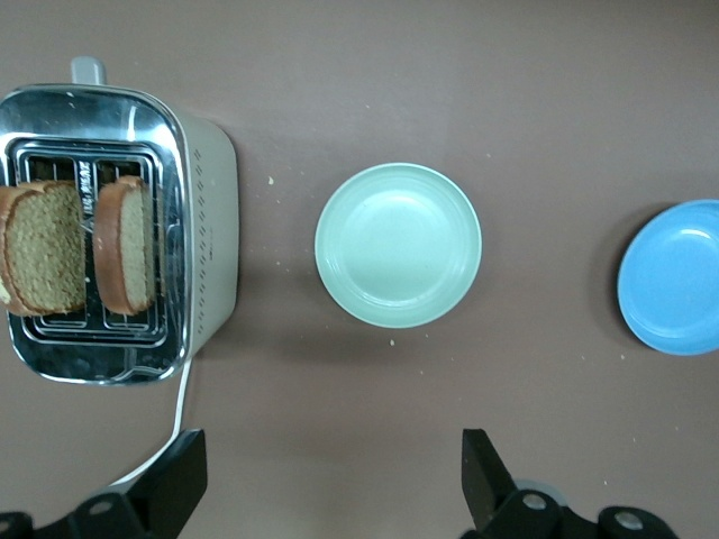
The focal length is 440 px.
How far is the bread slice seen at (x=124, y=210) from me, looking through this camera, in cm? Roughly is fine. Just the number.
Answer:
32
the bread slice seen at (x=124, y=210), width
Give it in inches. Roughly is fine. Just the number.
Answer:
2
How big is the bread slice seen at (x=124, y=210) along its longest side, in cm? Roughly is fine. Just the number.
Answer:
10
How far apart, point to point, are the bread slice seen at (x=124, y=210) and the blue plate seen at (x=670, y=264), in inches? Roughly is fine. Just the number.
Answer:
24
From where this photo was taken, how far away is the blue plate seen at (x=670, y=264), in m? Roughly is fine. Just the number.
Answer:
0.55
